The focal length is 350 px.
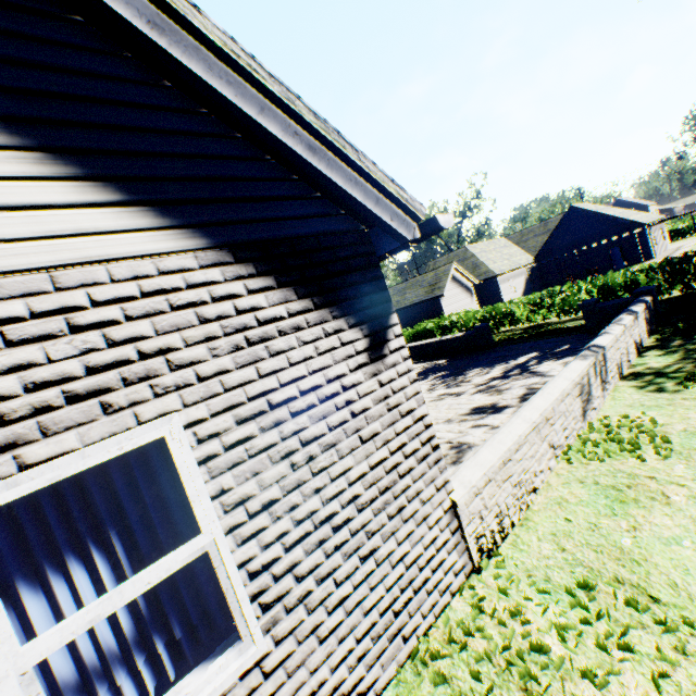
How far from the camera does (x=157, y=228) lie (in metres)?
2.17

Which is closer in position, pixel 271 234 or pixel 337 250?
pixel 271 234

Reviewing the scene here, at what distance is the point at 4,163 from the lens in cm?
178

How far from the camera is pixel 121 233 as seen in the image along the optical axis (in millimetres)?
2047

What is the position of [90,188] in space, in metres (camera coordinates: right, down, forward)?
(-1.47, -0.91, 1.99)

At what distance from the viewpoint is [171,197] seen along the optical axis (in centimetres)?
225

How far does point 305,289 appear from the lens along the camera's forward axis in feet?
9.08

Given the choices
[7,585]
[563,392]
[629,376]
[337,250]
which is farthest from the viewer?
[629,376]

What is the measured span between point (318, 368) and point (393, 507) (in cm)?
138

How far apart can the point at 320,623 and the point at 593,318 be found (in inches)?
453

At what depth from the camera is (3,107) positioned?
1810mm

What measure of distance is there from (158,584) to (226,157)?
2889mm

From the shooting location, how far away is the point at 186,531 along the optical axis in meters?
2.30

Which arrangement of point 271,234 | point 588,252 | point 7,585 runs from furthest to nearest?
point 588,252 > point 271,234 > point 7,585

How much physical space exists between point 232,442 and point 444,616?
2.49 metres

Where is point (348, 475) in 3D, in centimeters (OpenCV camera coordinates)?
(0, 101, 275)

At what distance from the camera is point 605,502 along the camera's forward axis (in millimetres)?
3791

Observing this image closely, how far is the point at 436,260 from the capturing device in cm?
4462

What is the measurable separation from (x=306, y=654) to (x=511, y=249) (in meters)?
47.8

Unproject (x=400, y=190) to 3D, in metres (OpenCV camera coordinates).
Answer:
(0.44, -1.31, 2.89)

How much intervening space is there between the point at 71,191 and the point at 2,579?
2099mm

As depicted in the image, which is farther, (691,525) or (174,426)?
(691,525)
